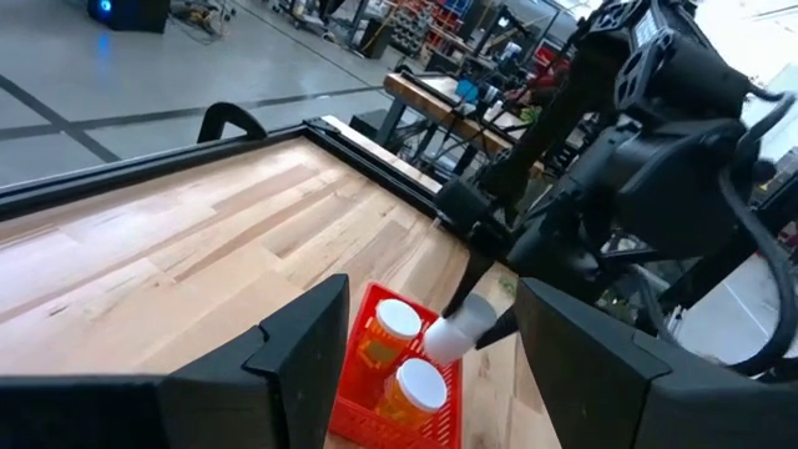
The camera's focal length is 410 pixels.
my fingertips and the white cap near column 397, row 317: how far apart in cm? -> approximately 28.5 cm
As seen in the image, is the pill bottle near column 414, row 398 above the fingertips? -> no
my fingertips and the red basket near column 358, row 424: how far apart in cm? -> approximately 25.1 cm
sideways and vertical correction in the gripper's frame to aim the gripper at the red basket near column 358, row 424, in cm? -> left: 4.4 cm / down: 19.8 cm
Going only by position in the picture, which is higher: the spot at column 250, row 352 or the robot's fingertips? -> the robot's fingertips
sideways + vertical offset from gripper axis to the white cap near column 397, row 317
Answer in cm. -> left: 1.5 cm / down: 15.6 cm
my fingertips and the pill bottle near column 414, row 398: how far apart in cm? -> approximately 23.4 cm
